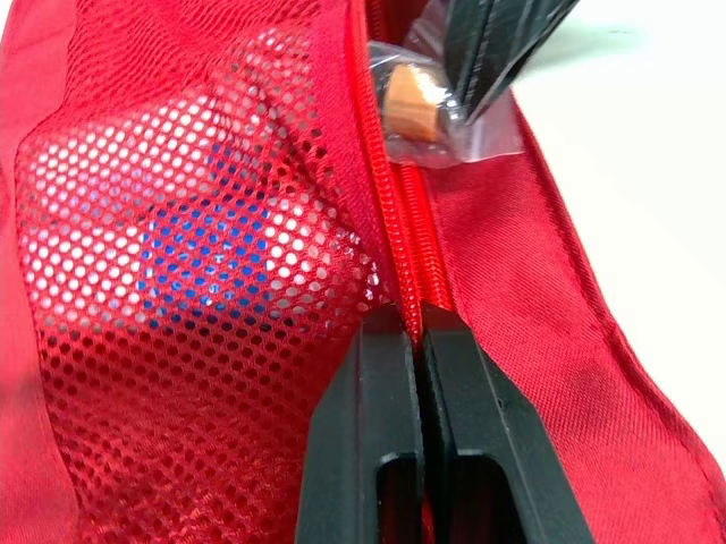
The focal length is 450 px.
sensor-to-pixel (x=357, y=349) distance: 3 inches
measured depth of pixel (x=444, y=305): 4 inches
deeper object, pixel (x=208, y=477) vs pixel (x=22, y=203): Pixel (x=22, y=203)
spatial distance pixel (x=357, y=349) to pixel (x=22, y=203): 5 inches
